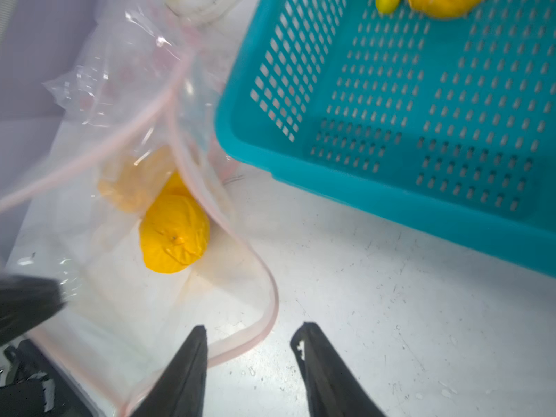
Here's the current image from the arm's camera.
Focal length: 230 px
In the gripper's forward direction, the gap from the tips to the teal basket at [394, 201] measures 5 centimeters.
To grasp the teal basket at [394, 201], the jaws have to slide right.
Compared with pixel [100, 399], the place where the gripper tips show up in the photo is higher.
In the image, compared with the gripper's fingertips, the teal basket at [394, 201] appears higher.
